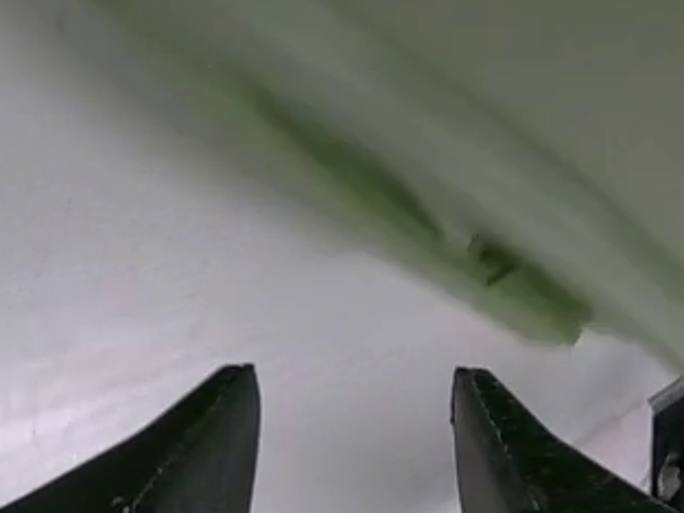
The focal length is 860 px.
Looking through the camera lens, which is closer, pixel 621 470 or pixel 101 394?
pixel 101 394

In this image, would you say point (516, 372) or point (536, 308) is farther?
point (516, 372)

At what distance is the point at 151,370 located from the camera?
25.6 centimetres

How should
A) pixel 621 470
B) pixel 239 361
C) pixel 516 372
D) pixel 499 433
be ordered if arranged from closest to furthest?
pixel 499 433
pixel 239 361
pixel 516 372
pixel 621 470

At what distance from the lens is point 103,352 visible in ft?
0.802

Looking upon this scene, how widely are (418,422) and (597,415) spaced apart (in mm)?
147

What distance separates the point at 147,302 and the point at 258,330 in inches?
1.70

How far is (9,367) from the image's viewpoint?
0.744 ft

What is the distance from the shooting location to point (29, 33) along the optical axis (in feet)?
0.725

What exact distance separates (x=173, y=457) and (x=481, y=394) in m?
0.046

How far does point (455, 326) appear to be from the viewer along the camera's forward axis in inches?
13.88

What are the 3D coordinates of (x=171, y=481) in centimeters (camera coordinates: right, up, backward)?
(-1.9, -2.5, -9.4)

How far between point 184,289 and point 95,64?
0.227 ft

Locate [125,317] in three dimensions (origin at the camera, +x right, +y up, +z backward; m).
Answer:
(-0.062, -0.018, -0.248)

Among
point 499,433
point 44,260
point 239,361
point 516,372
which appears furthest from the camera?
point 516,372

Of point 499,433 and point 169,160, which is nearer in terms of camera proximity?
point 499,433

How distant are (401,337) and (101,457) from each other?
0.768 ft

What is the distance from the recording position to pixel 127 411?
0.827 ft

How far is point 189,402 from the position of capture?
0.408 ft

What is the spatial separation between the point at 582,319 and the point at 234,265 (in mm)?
111

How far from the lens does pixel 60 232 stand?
23.2 centimetres

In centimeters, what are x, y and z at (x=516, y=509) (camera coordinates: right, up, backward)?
(1.8, -2.5, -8.4)

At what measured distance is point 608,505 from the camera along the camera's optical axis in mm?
83
